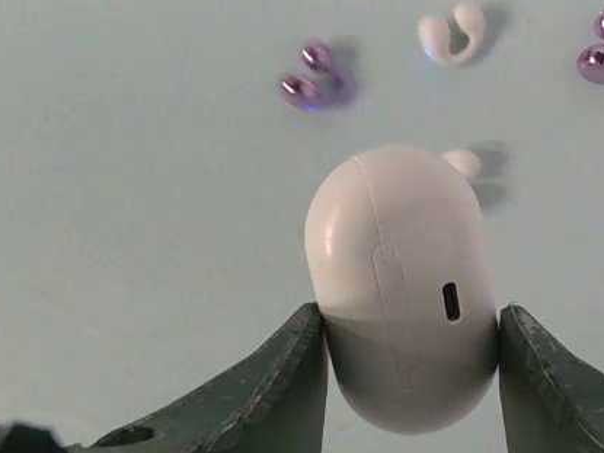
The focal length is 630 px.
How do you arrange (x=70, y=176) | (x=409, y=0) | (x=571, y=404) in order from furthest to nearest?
(x=70, y=176), (x=409, y=0), (x=571, y=404)

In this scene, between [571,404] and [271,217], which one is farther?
[271,217]

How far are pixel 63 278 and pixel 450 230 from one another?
0.243m

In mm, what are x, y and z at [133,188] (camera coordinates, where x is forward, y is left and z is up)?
(311, 76, 17)

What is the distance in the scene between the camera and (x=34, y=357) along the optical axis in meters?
0.325

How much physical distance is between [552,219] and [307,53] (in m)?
0.126

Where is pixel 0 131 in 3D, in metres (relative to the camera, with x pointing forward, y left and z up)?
(0.340, 0.145, 0.046)

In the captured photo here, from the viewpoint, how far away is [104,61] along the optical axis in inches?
12.68

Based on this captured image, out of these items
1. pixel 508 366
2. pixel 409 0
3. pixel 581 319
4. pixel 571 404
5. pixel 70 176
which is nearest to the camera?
pixel 571 404

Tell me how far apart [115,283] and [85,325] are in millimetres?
26

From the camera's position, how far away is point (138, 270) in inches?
12.11

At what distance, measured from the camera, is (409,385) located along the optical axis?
0.133 meters

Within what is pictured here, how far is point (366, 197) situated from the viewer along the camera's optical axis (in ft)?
0.413

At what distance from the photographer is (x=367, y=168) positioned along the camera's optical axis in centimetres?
12.9

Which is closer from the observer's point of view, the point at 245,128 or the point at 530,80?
the point at 530,80

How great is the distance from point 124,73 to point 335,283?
0.224 metres

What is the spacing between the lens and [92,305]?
315 mm

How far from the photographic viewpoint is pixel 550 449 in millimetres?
86

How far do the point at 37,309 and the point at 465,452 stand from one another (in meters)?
0.213

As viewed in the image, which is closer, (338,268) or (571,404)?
(571,404)

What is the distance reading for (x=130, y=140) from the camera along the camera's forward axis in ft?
1.030

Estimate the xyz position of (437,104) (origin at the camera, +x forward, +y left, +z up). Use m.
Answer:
(0.263, -0.058, 0.052)

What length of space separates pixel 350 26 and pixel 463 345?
0.612 feet
